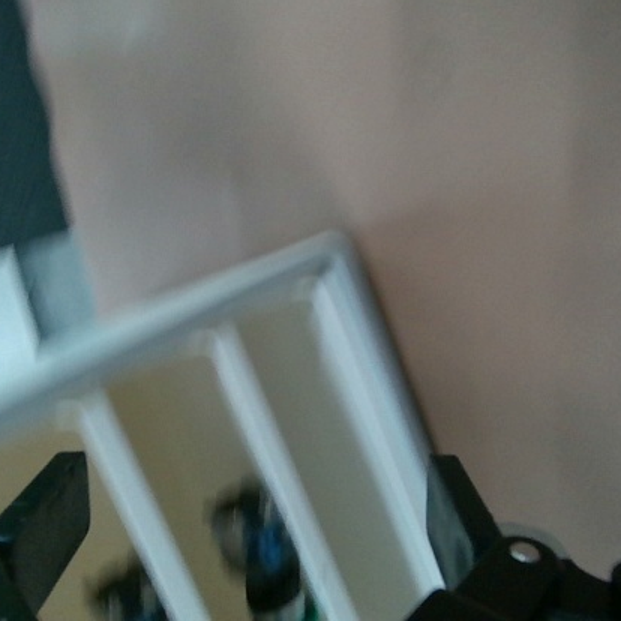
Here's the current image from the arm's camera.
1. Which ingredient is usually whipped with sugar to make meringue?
Egg whites
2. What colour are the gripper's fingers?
Black
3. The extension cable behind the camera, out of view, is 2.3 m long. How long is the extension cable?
2.3 m
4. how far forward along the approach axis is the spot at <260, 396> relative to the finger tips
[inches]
4.8
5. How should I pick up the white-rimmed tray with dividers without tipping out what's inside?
Hold it by opposite sides of the rim and keep it level as you lift.
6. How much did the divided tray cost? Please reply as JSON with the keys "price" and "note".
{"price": null, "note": "The photo can't show what the tray cost."}
